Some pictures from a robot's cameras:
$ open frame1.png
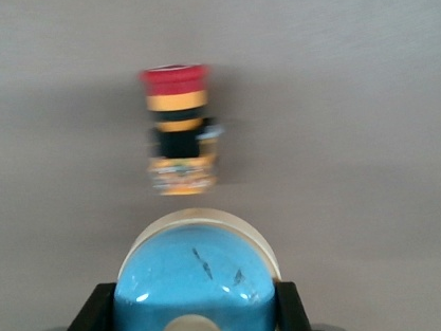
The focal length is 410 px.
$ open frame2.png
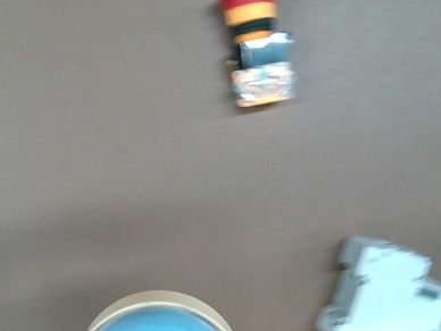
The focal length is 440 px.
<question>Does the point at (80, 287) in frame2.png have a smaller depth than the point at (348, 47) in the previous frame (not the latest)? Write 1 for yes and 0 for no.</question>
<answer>0</answer>
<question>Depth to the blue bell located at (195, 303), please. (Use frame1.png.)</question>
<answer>0.126m</answer>
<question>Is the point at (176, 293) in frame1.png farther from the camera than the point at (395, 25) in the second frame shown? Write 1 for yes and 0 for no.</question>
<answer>0</answer>
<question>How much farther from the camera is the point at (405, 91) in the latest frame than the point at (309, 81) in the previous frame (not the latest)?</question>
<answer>0.071m</answer>
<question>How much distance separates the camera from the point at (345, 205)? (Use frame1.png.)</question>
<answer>0.270m</answer>
